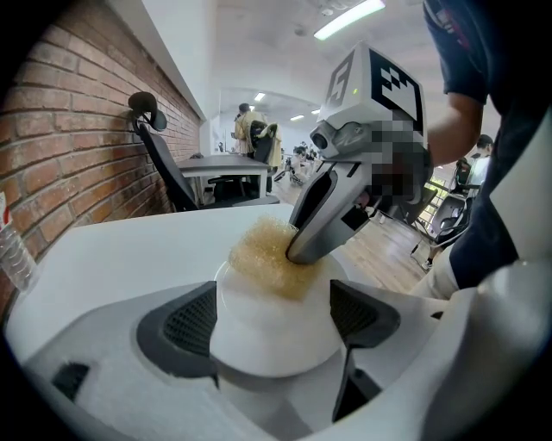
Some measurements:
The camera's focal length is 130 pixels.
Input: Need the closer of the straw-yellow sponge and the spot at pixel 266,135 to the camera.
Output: the straw-yellow sponge
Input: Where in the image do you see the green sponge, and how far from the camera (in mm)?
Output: not visible
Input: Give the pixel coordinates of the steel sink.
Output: not in frame
